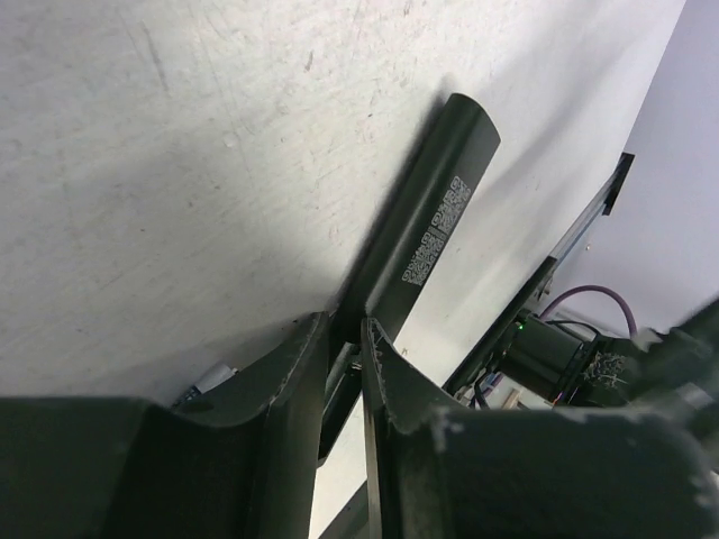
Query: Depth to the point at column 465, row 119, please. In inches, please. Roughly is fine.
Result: 6 inches
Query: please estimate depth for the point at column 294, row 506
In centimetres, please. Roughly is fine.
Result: 9 centimetres
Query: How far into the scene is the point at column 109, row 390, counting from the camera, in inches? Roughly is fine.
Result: 4 inches
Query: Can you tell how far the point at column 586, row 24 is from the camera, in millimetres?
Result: 224 millimetres
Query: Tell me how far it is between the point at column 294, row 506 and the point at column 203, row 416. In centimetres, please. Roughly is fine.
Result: 3 centimetres
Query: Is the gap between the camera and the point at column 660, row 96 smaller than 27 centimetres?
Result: no
